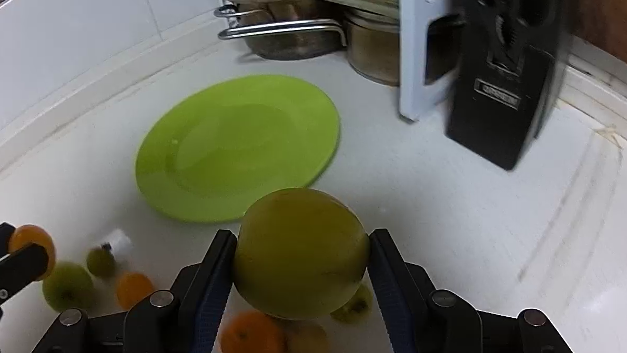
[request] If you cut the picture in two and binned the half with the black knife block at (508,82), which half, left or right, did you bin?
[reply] right
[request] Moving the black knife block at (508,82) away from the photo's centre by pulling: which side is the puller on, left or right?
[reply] right
